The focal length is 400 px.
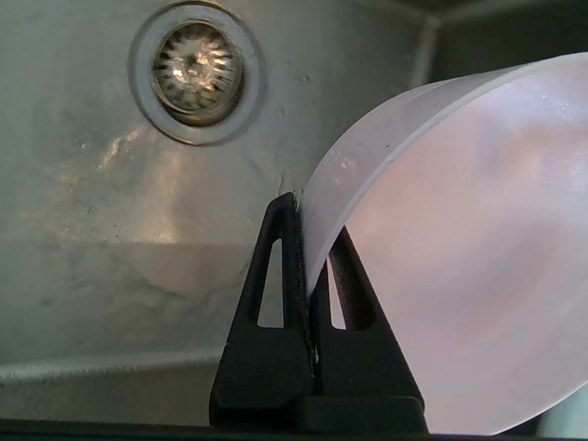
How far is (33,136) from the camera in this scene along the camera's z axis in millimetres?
285

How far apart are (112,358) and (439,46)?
0.467 metres

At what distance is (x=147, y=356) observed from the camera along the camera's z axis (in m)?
0.369

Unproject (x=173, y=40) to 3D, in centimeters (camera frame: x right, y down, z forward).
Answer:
(-9.9, -14.8, 32.0)

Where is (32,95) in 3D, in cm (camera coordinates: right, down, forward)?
(-19.5, -9.4, 28.0)

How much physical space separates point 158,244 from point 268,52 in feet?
0.667

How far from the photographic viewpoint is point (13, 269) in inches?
11.77

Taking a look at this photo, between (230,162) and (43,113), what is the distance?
0.521 feet

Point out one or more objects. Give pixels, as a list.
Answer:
- bowl (477, 245)

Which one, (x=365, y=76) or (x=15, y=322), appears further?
(x=365, y=76)

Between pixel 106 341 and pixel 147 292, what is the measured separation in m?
0.057

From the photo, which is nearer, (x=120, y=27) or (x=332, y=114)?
(x=120, y=27)

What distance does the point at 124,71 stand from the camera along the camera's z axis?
12.12 inches

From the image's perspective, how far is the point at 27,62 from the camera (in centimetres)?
27.3

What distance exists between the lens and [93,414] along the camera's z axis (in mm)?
318

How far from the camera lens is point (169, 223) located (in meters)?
0.356

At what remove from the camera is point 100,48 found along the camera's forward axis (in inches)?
11.62
